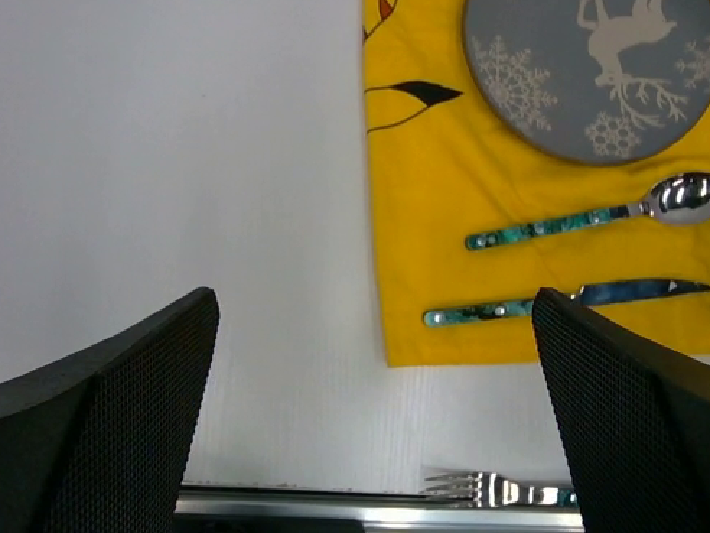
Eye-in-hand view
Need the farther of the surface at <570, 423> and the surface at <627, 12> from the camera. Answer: surface at <627, 12>
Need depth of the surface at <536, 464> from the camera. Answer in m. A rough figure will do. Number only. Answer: 0.42
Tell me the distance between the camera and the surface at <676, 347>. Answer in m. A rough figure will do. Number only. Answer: 0.42
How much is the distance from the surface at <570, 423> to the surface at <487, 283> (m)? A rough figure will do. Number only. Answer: 0.31
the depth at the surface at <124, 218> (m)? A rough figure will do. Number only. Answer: 0.43
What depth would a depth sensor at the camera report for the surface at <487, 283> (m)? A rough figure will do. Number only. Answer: 0.43
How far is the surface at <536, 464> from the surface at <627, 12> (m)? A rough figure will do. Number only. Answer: 0.37
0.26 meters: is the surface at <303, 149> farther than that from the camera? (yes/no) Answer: Yes.
